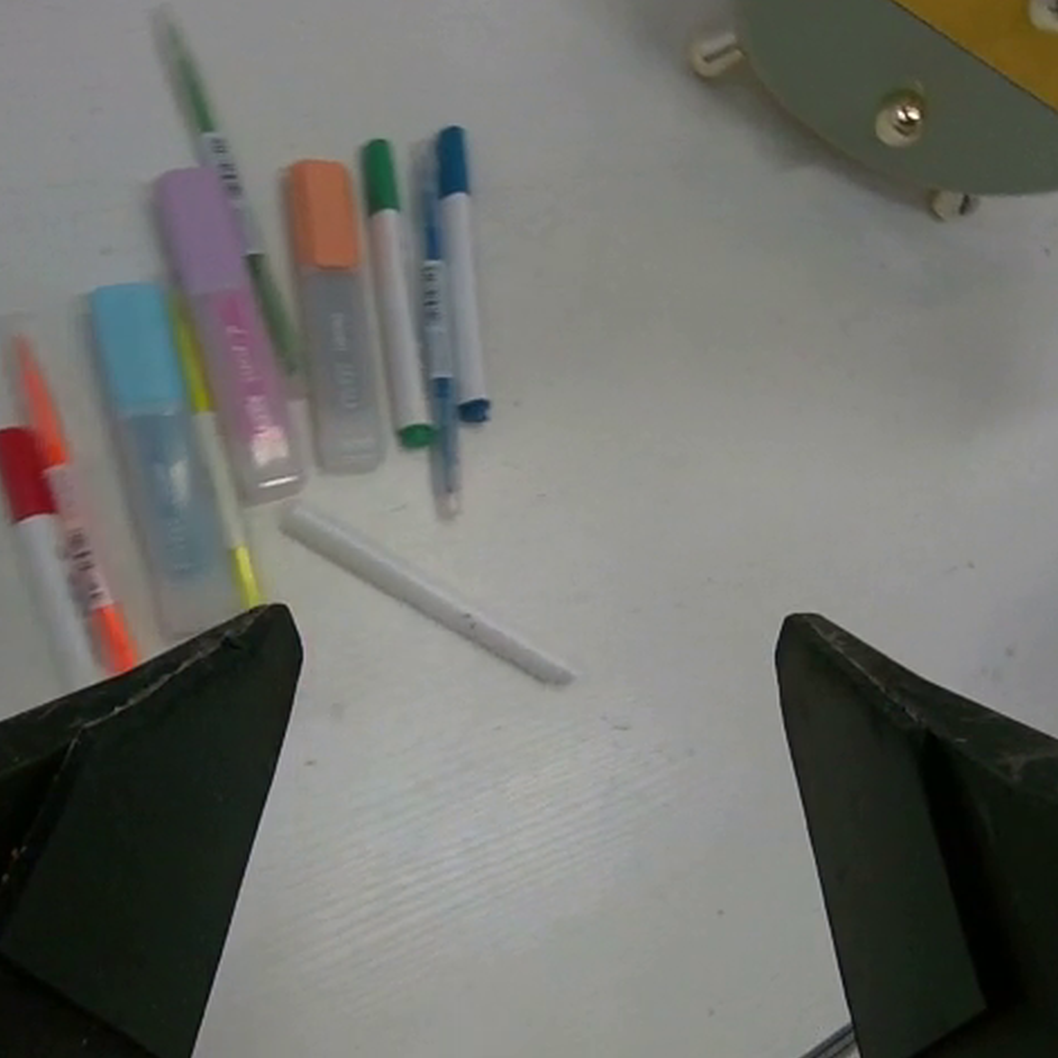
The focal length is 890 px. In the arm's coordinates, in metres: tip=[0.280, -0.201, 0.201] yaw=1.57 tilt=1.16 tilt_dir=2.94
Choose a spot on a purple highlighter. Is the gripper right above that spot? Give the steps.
Purple highlighter: pixel (194, 214)
Where the gripper would land: (341, 685)
Offset right in the image ≈ -0.065 m
Offset up in the image ≈ 0.160 m
Image right, in the arm's axes = (cos(yaw), sin(yaw)) = (cos(1.57), sin(1.57)) = (0.001, 1.000)
Image up, in the arm's axes = (-sin(yaw), cos(yaw)) = (-1.000, 0.001)
Move = offset right * image right + offset up * image up = -0.065 * (0.001, 1.000) + 0.160 * (-1.000, 0.001) = (-0.160, -0.065) m
Target = tip + move = (0.280, -0.201) + (-0.160, -0.065) = (0.120, -0.266) m
Length of the move = sqrt((-0.160)^2 + (-0.065)^2) = 0.173 m
Lined up (within 0.02 m)? 0.173 >= 0.02, so no
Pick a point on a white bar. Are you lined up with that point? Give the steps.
White bar: pixel (320, 533)
Where the gripper would land: (341, 685)
Offset right in the image ≈ -0.012 m
Offset up in the image ≈ 0.054 m
Image right, in the arm's axes = (cos(yaw), sin(yaw)) = (cos(1.57), sin(1.57)) = (0.001, 1.000)
Image up, in the arm's axes = (-sin(yaw), cos(yaw)) = (-1.000, 0.001)
Move = offset right * image right + offset up * image up = -0.012 * (0.001, 1.000) + 0.054 * (-1.000, 0.001) = (-0.054, -0.012) m
Target = tip + move = (0.280, -0.201) + (-0.054, -0.012) = (0.226, -0.213) m
Length of the move = sqrt((-0.054)^2 + (-0.012)^2) = 0.055 m
Lined up (within 0.02 m)? 0.055 >= 0.02, so no
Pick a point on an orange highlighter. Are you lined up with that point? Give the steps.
Orange highlighter: pixel (95, 603)
Where the gripper would land: (341, 685)
Offset right in the image ≈ -0.082 m
Offset up in the image ≈ 0.024 m
Image right, in the arm's axes = (cos(yaw), sin(yaw)) = (cos(1.57), sin(1.57)) = (0.001, 1.000)
Image up, in the arm's axes = (-sin(yaw), cos(yaw)) = (-1.000, 0.001)
Move = offset right * image right + offset up * image up = -0.082 * (0.001, 1.000) + 0.024 * (-1.000, 0.001) = (-0.024, -0.082) m
Target = tip + move = (0.280, -0.201) + (-0.024, -0.082) = (0.256, -0.283) m
Length of the move = sqrt((-0.024)^2 + (-0.082)^2) = 0.085 m
Lined up (within 0.02 m)? 0.085 >= 0.02, so no
